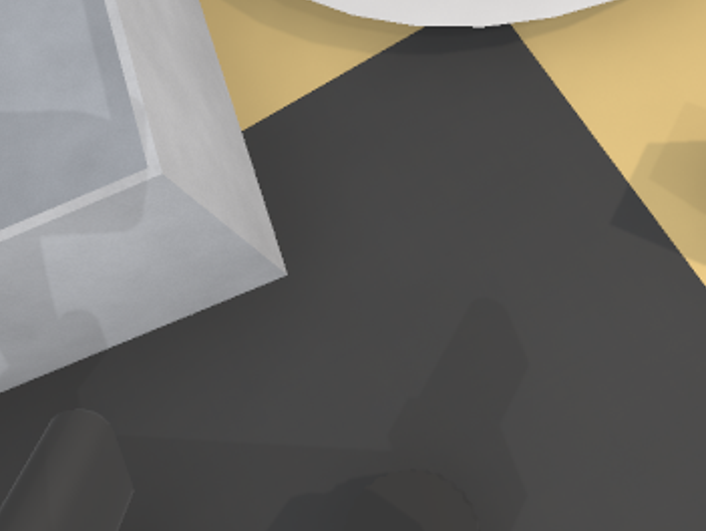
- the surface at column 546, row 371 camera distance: 0.200 metres
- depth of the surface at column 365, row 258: 0.224 metres
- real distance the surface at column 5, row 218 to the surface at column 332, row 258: 0.124 metres
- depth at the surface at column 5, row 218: 0.257 metres
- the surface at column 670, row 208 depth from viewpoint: 0.205 metres
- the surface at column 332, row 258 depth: 0.226 metres
